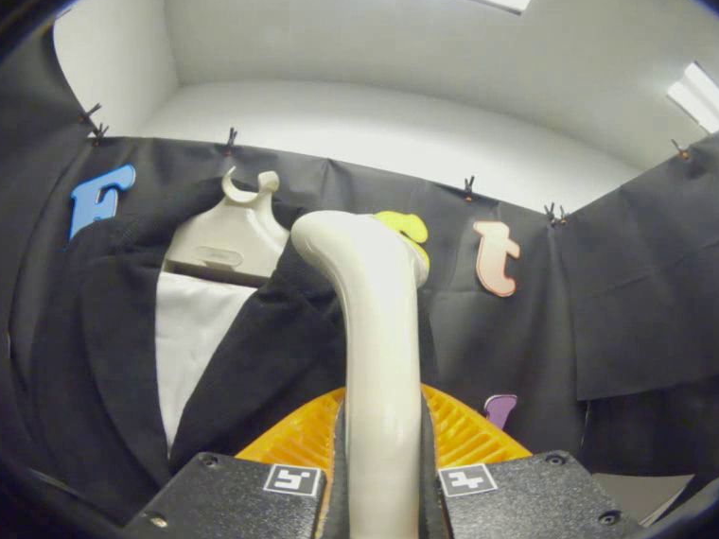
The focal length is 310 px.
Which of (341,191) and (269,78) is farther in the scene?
(269,78)

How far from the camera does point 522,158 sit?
1314 mm

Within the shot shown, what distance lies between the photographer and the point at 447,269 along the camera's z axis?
2.772 feet

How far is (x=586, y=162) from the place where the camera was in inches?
55.58

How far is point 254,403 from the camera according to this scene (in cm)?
18.2

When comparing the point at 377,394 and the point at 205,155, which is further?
the point at 205,155

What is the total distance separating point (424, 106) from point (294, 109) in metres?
0.711

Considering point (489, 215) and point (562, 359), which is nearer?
point (562, 359)

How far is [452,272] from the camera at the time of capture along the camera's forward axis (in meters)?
0.844

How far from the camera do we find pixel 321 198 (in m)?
0.843

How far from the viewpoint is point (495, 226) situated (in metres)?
0.943

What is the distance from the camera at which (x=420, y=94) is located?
4.974 ft

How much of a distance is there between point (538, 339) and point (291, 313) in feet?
2.964

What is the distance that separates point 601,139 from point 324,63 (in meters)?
1.890

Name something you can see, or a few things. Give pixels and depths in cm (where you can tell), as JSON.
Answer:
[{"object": "cream hanger", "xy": [229, 236]}, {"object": "white inner panel", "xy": [191, 344], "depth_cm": 19.6}, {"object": "garment steamer", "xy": [376, 344]}, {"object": "dark jacket", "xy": [96, 364]}]

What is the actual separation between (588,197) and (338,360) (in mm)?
1699

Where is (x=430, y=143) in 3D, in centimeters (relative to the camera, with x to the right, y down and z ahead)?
(32.3, -68.0, 128.7)

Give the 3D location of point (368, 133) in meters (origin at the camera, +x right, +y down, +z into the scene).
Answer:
(0.029, -0.722, 1.289)
